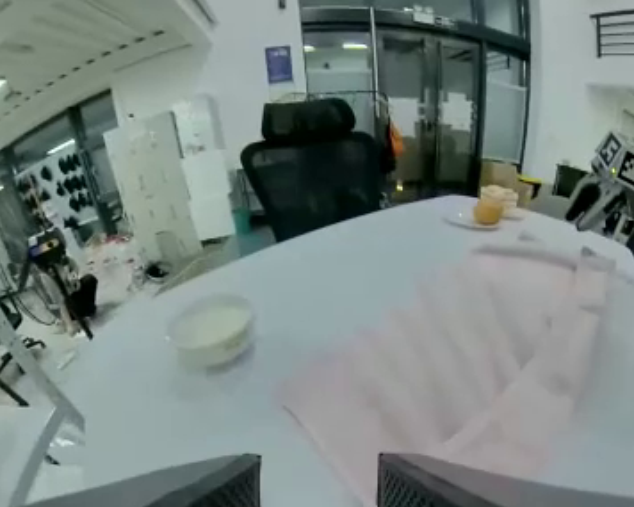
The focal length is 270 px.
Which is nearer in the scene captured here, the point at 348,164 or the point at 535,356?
the point at 535,356

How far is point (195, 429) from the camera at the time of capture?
0.199m

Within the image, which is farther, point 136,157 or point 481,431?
point 136,157

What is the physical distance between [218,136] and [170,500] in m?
3.770

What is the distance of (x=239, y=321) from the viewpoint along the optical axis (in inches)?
11.07

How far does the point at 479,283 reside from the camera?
0.382 m

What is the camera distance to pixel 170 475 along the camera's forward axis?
0.214 feet

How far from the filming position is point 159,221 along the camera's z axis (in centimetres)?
330.2

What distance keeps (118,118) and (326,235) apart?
401.2 cm

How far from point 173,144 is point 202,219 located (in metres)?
0.988

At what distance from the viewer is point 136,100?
3.040 m

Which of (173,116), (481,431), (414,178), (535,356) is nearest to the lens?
(481,431)

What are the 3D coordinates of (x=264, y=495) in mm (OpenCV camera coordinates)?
(-41, 174, 143)

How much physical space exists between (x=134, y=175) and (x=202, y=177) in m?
0.862

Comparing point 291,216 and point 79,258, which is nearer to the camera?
point 291,216

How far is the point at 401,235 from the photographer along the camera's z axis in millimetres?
596

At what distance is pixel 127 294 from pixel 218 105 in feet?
8.350

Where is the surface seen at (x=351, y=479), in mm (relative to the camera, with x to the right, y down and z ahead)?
(26, 163, 150)

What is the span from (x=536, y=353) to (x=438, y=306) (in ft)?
0.445

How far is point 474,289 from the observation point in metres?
0.369

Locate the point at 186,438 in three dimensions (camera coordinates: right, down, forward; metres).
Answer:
(-0.122, 0.161, 0.190)

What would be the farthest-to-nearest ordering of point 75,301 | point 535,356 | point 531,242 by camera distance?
1. point 75,301
2. point 531,242
3. point 535,356

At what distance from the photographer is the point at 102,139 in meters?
3.253
